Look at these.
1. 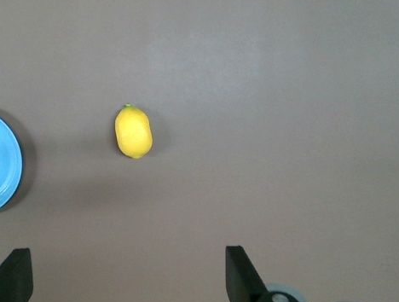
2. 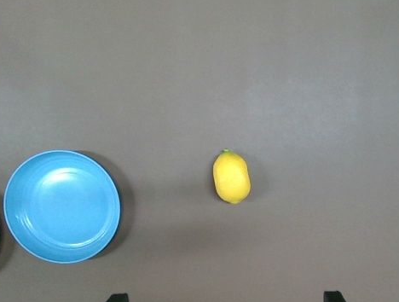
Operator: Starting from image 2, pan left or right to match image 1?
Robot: right
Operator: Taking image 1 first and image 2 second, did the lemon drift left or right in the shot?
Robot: right
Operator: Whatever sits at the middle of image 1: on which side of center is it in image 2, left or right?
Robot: right
